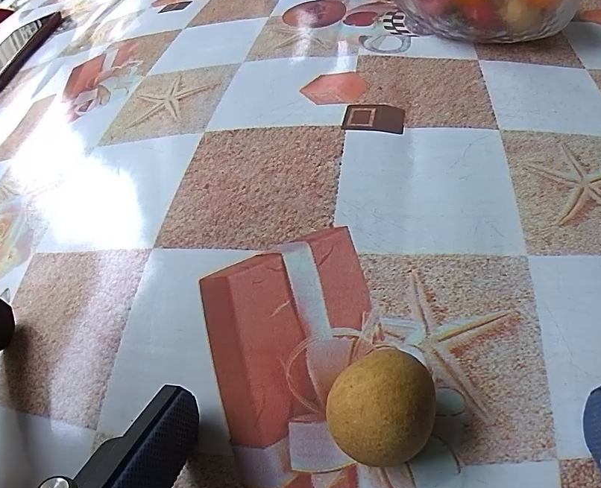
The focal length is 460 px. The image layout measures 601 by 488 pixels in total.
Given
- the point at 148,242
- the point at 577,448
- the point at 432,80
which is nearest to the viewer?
the point at 577,448

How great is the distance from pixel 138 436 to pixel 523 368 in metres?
0.098

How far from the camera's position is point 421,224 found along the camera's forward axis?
0.486ft

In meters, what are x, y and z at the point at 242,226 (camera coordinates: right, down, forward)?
(-0.020, -0.006, 0.160)

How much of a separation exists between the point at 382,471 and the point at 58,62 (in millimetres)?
365

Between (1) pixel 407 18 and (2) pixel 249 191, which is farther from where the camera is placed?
(1) pixel 407 18

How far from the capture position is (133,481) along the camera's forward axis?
0.074m

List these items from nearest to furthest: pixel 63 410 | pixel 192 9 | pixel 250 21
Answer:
pixel 63 410 < pixel 250 21 < pixel 192 9

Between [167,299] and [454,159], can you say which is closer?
[167,299]

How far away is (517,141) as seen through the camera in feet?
0.552

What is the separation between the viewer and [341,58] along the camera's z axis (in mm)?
229

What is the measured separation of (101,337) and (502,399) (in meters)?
0.124

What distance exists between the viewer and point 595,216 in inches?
5.42

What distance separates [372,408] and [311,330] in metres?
0.042

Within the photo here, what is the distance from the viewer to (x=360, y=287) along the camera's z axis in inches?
5.38

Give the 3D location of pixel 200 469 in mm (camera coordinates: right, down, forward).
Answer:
(-29, 58, 109)

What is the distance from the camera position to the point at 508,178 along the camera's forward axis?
0.511 ft

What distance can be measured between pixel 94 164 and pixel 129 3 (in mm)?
269

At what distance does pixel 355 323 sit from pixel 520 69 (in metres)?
0.167

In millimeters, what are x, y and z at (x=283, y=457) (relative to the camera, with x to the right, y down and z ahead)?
(-6, 54, 108)

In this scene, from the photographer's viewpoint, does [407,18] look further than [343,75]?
Yes

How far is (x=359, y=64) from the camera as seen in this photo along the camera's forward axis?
0.222 metres

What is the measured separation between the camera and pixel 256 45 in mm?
254
